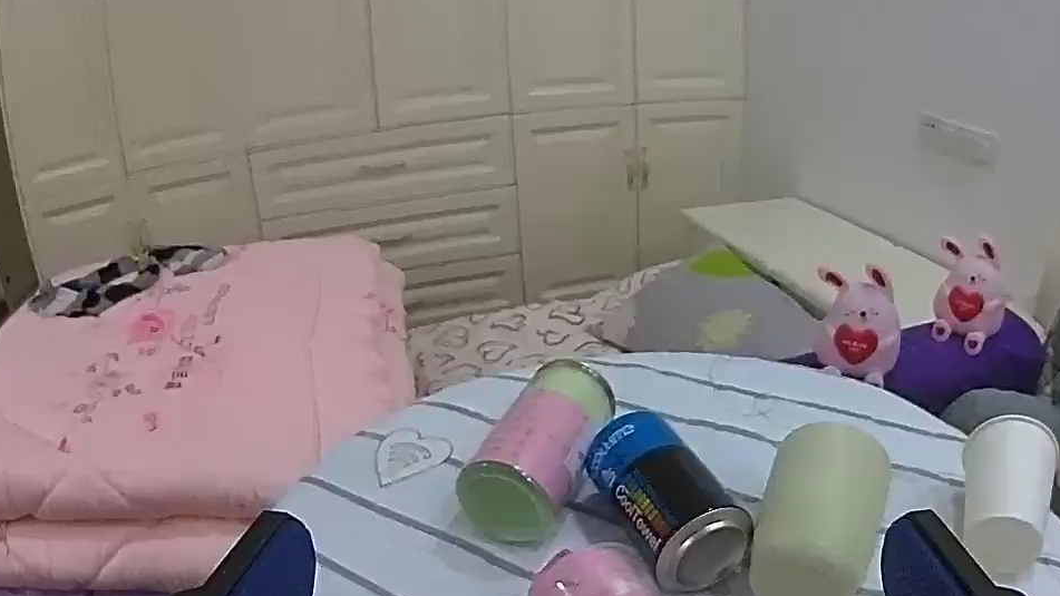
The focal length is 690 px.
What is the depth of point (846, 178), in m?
1.766
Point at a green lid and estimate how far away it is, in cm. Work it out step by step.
Position in the image: (499, 498)
Edge pixels: (460, 472), (546, 537)
Size in the image = √((546 − 460)² + (537 − 472)²) = 108 px
Actual size ≈ 6.5 cm
Depth = focal length × actual size / size in the image = 690 × 6.5 / 108 = 41.5 cm
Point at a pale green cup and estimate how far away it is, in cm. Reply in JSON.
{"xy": [822, 513], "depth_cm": 34.7}
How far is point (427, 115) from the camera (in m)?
1.891
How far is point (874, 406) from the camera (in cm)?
54.2
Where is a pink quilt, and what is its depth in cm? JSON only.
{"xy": [109, 452], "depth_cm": 73.5}
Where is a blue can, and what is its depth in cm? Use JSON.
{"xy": [692, 533], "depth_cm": 35.5}
